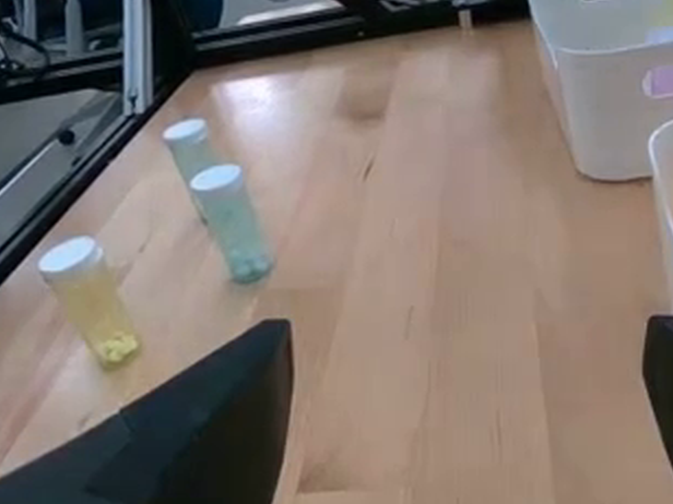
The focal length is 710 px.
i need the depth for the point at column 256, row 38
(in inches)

~29.7in

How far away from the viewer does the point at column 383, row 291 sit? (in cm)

~36.2cm

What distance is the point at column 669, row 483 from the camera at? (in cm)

~23.0cm

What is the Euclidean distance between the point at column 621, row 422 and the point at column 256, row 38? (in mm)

~607mm

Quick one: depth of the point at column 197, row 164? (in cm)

~43.9cm

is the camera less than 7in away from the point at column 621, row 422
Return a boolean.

false

